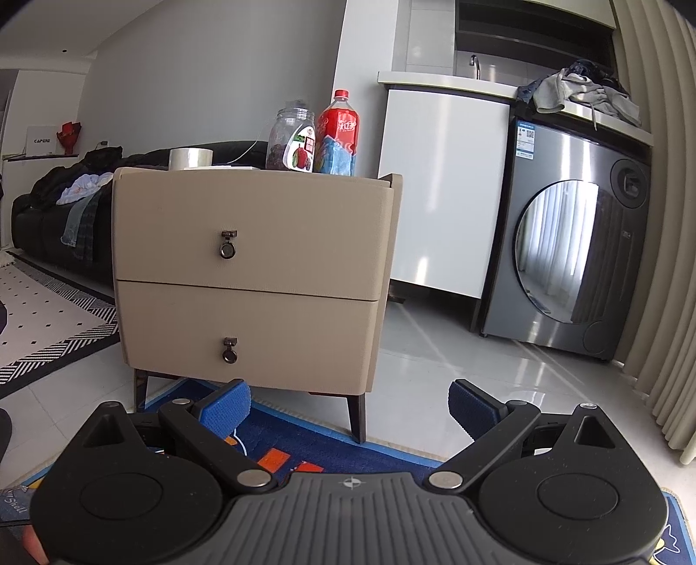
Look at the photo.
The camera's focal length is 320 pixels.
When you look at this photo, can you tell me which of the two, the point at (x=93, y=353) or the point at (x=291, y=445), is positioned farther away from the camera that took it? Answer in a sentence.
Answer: The farther one is the point at (x=93, y=353).
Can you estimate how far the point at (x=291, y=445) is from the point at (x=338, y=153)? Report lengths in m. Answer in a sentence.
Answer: My estimate is 0.565 m.
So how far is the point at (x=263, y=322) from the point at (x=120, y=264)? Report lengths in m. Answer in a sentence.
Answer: It's about 0.251 m.
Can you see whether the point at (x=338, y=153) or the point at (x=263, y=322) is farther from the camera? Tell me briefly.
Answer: Probably the point at (x=338, y=153).
